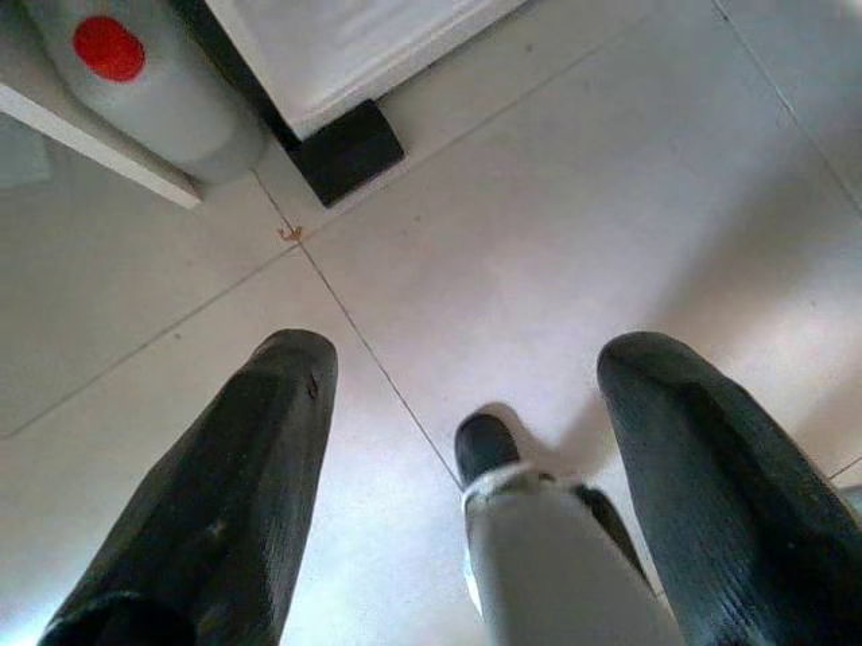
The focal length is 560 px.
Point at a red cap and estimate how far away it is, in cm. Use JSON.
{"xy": [134, 70], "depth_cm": 44.0}
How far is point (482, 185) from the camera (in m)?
0.660
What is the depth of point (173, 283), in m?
0.666
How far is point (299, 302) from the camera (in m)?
0.659
